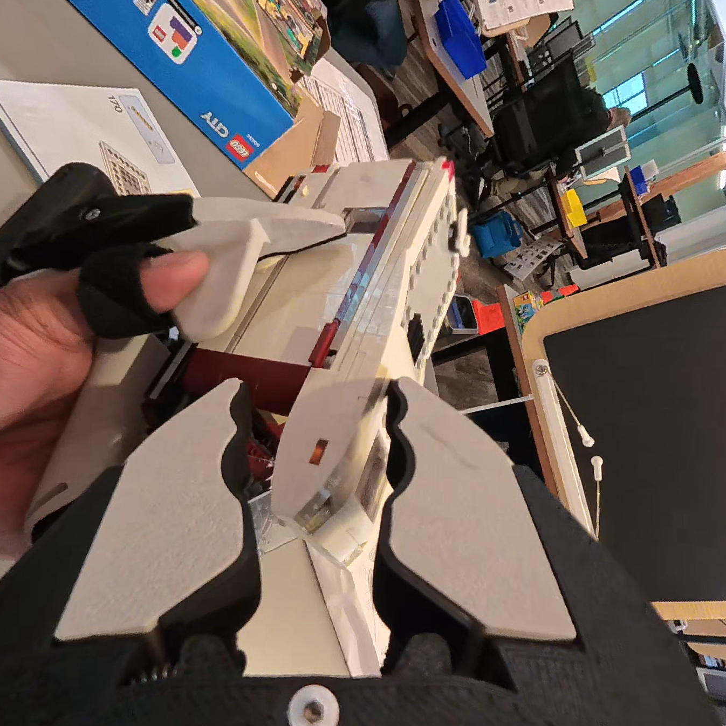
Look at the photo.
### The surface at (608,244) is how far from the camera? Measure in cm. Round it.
540 cm

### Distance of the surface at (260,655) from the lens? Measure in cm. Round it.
29 cm

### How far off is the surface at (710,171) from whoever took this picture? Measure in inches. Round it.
225 in

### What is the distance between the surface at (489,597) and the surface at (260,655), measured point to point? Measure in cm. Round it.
30 cm

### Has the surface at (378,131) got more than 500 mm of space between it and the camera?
yes

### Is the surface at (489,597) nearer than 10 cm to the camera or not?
yes

